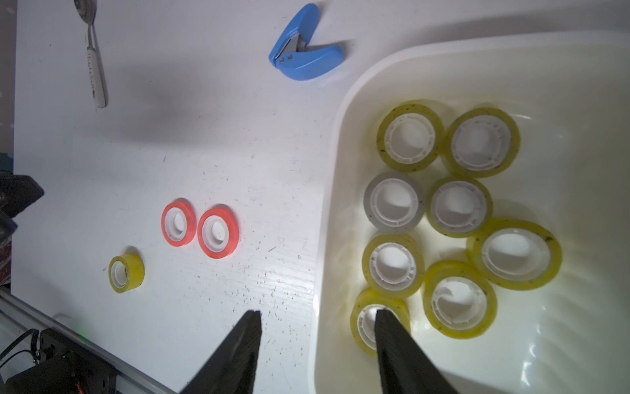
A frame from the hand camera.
from the fingertips, is the blue clip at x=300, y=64 under 10 in away
[A] Yes
[B] No
=> A
How far apart sideways are the gripper tips and the yellow roll at x=515, y=252, and in what direction?
[A] 5.8 in left
[B] 5.8 in right
=> B
find the forward offset of the yellow roll at x=515, y=252 from the fingertips along the tool axis
[A] 5.1 in
[B] 2.7 in
=> B
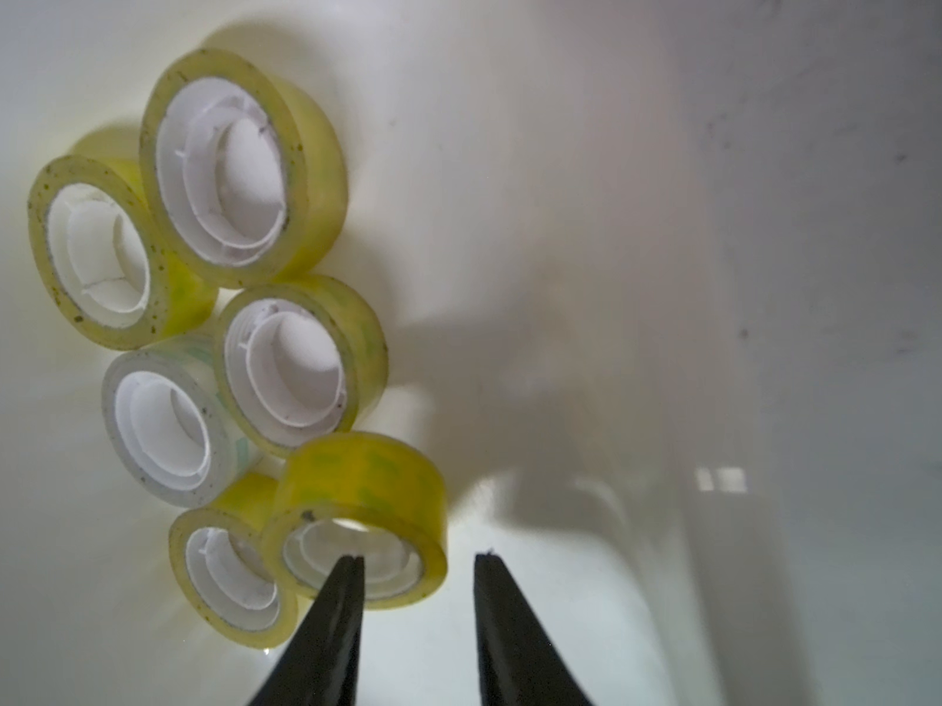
from the fingertips, is the yellow roll at x=361, y=493 under 2 in away
[A] No
[B] Yes
=> B
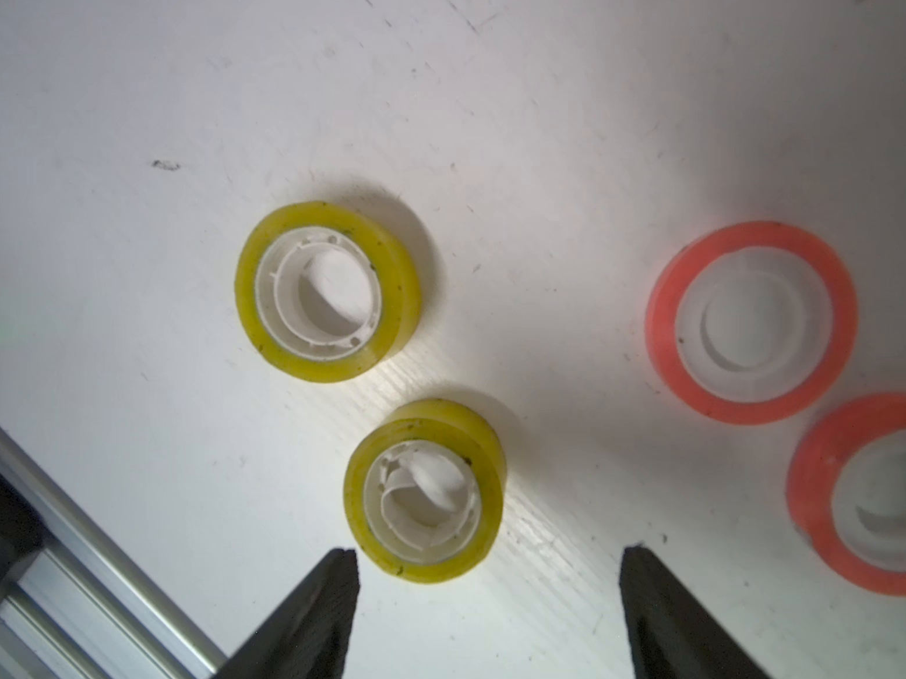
from the fingertips, is the yellow roll at x=432, y=431 under 3 in away
[A] No
[B] Yes
=> B
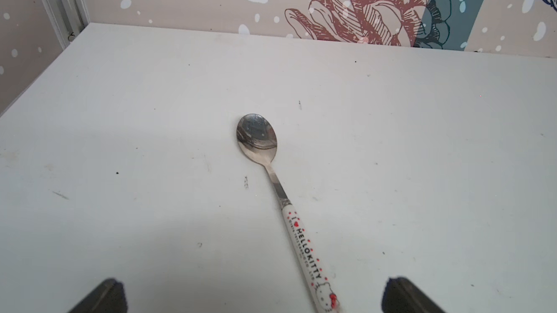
from the fingertips, is the spoon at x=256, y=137 under 4.6 in away
[A] Yes
[B] No
=> B
